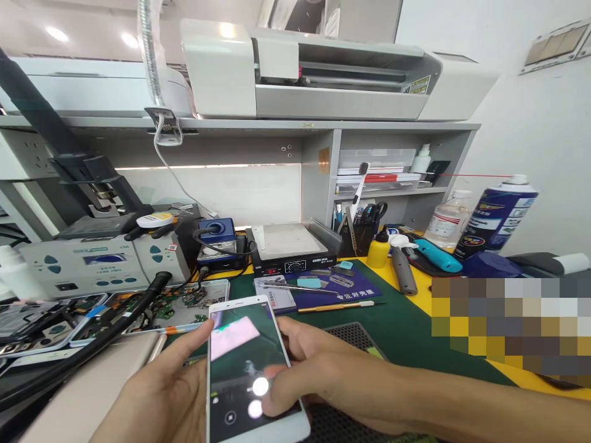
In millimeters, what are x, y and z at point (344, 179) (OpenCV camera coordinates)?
(99, -113, 405)

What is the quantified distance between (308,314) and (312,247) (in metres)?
0.150

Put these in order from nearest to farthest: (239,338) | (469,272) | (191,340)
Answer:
(191,340) < (239,338) < (469,272)

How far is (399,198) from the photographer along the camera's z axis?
60.9 cm

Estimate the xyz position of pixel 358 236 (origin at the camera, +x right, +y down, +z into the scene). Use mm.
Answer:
(132, 43, 425)

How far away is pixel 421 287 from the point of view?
344mm

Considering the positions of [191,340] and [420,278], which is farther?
[420,278]

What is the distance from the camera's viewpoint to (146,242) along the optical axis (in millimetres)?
284

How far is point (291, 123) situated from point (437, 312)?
0.448m

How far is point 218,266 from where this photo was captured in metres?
0.370

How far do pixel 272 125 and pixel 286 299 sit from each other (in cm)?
37.2

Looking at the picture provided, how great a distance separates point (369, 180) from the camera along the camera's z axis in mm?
416

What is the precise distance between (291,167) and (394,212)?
361 mm

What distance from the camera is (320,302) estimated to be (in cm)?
30.2

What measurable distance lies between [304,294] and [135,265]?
269 millimetres

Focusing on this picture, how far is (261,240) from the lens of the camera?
1.363 feet

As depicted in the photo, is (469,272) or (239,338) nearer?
(239,338)

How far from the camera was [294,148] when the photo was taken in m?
0.508

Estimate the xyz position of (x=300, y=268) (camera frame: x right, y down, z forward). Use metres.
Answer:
(0.008, 0.114, 0.359)

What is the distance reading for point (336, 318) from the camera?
0.277 m

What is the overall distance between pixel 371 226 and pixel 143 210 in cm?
44.7

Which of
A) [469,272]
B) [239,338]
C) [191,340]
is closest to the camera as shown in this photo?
[191,340]
